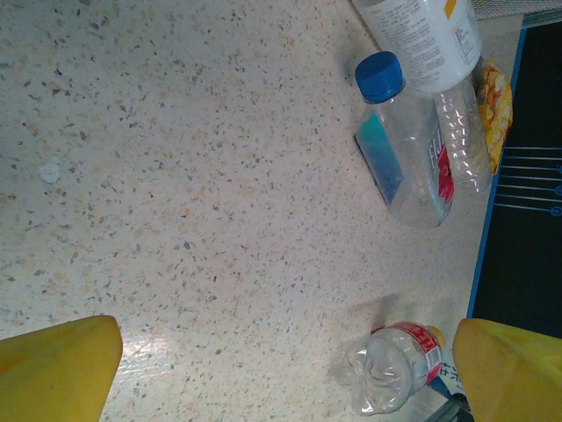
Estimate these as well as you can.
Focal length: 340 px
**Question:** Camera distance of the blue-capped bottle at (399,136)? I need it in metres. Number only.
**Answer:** 0.250

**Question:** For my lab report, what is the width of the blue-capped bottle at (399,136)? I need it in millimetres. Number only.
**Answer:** 61

